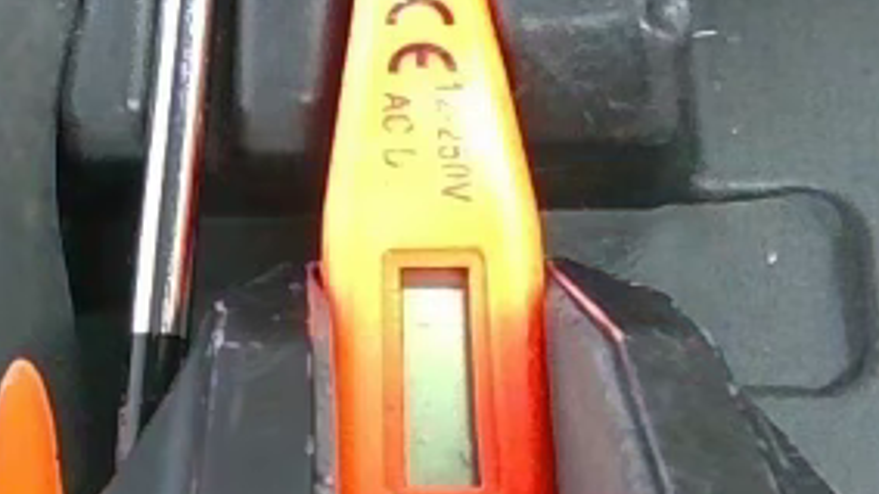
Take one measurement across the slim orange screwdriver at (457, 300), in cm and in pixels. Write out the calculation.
Actual span ~ 1.6 cm
Edge pixels: (328, 307), (542, 297)
Apparent span = sqrt((542 - 328)**2 + (307 - 297)**2) = 214 px
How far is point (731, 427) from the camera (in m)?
0.07
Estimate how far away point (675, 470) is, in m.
0.07
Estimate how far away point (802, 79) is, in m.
0.12
